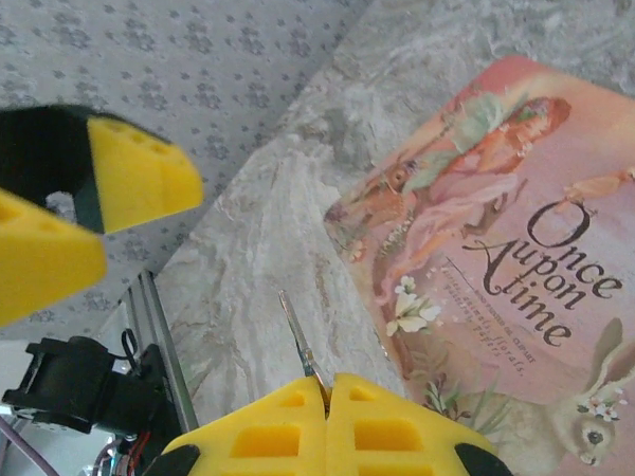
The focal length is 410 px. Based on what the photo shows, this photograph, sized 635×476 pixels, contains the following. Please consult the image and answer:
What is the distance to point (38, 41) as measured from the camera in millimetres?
561

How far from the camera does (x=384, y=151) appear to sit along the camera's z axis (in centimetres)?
45.8

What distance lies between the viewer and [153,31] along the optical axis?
2.024 feet

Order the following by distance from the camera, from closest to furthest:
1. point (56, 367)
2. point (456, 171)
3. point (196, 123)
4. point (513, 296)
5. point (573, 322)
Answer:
point (573, 322), point (513, 296), point (456, 171), point (56, 367), point (196, 123)

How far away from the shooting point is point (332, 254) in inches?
16.92

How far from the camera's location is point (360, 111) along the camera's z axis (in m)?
0.535

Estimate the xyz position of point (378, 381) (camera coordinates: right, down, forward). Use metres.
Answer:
(0.047, 0.112, 0.319)

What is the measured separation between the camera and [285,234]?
1.661 ft

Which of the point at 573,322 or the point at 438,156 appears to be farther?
the point at 438,156

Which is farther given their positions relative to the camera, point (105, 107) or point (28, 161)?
point (105, 107)

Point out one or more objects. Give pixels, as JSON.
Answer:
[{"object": "key", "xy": [296, 332]}]

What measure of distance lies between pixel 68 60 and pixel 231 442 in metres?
0.679

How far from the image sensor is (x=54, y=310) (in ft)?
2.321

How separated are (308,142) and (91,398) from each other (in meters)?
0.404

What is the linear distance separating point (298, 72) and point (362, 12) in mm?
165

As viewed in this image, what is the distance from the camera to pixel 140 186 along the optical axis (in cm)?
20.1

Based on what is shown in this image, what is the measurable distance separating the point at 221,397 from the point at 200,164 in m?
0.429

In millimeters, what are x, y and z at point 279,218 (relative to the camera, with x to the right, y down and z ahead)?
(-48, -25, 532)
